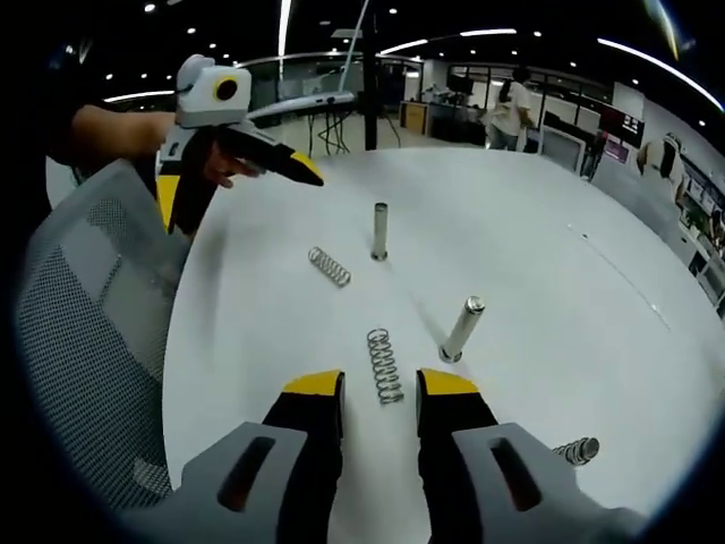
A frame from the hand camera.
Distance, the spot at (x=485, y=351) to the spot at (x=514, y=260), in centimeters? 13 centimeters.
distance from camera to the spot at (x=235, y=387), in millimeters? 131 millimeters.
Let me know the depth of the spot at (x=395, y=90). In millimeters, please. 4503 millimeters.
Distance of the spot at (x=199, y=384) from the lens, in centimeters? 13 centimeters.
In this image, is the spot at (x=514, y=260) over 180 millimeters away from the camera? Yes.
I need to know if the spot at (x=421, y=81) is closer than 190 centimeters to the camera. No.
